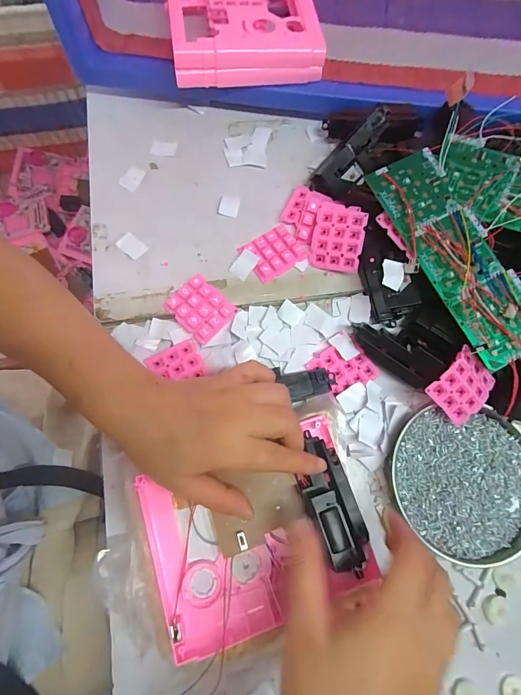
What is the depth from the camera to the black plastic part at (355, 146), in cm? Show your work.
Edge pixels: (388, 106), (320, 191)
True size across the line of sight ≈ 11.7 cm
Size in the image = √((388 - 320)² + (191 - 106)²) = 109 px
Focal length ≈ 360 px
Depth = focal length · true size / size in the image = 360 · 11.7 / 109 = 38.6 cm
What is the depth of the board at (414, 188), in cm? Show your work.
Edge pixels: (366, 176), (411, 245)
True size across the line of sight ≈ 8.1 cm
Size in the image = √((411 - 366)² + (245 - 176)²) = 82 px
Depth = focal length · true size / size in the image = 360 · 8.1 / 82 = 35.6 cm
